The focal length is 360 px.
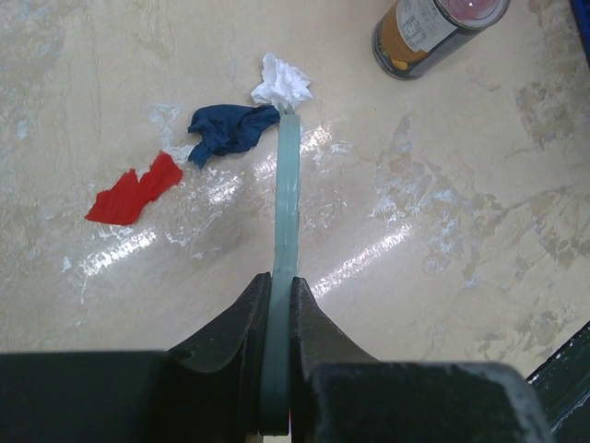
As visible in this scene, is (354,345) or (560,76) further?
(560,76)

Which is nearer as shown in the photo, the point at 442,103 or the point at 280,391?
the point at 280,391

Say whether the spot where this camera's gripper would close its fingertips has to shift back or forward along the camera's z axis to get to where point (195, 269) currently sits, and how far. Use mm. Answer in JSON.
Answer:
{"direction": "forward", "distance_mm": 183}

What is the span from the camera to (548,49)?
438mm

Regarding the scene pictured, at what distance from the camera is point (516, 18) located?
427 mm

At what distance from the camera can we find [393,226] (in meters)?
0.382

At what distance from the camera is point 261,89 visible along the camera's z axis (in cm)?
34.2

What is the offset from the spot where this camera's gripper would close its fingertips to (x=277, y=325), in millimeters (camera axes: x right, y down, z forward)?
(1, 8, -33)

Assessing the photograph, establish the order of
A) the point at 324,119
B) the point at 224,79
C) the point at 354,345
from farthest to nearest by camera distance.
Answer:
the point at 324,119 → the point at 224,79 → the point at 354,345

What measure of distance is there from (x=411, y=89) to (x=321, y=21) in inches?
4.71

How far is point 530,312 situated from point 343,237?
25.5cm

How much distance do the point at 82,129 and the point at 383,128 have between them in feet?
0.946

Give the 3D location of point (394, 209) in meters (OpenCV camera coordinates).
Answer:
(0.099, -0.016, 0.383)

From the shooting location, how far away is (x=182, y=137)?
0.331 metres

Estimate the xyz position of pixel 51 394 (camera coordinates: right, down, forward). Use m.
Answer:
(-0.022, 0.015, 0.031)

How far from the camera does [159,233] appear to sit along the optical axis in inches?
12.77

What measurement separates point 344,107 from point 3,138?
0.306 meters

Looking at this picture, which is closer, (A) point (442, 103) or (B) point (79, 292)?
(B) point (79, 292)

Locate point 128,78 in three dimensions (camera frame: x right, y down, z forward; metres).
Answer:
(-0.155, -0.131, 0.320)

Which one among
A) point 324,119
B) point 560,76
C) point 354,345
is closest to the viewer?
point 354,345

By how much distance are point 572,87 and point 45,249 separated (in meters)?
0.607

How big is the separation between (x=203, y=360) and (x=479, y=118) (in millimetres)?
436

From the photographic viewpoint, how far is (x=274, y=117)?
0.335 meters

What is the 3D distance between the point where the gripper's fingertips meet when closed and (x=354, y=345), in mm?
67

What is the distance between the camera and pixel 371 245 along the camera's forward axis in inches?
14.79

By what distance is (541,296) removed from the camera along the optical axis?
42.9cm

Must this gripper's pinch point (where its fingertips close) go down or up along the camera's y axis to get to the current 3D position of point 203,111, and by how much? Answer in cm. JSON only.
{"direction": "up", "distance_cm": 12.6}
